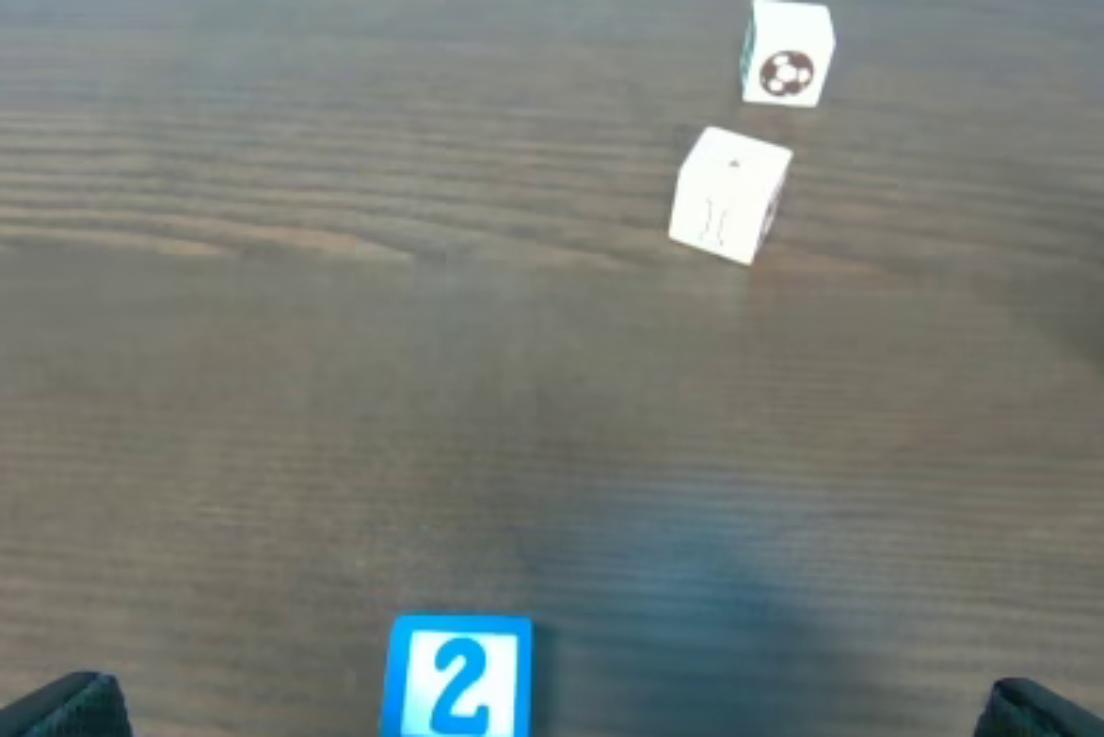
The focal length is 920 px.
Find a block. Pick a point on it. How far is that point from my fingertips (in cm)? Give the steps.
Where the fingertips would meet: at (533, 726), depth: about 9.5 cm
Block: at (458, 653), depth: about 19.0 cm
Ahead = object depth - fingertip depth = 19.0 - 9.5 = 9.5 cm
Right of the fingertips: about -1.6 cm
Down from the fingertips: about 1.9 cm
Straight-line distance = sqrt(ahead^2 + right^2 + down^2) = sqrt(9.5^2 + (-1.6)^2 + 1.9^2) = 9.8 cm
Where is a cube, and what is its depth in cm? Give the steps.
Position in the image: (792, 38)
Edges: (783, 102), (792, 4)
Size in the image = sqrt((792 - 783)^2 + (102 - 4)^2) = 98 px
Actual size: about 3.7 cm
Depth = focal length * actual size / size in the image = 920 * 3.7 / 98 = 34.7 cm
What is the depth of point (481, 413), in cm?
27.0
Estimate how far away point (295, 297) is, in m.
0.297
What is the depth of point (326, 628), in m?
0.226
